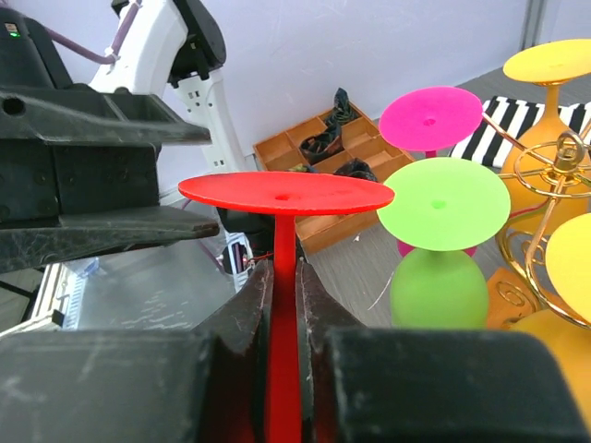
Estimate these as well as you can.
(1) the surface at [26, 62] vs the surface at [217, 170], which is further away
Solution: The surface at [217, 170]
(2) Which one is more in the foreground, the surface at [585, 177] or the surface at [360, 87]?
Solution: The surface at [585, 177]
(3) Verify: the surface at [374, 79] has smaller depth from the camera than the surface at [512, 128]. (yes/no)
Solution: No
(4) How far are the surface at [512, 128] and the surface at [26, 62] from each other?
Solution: ~30.4 in
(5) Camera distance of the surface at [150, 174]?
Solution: ~8.0 in
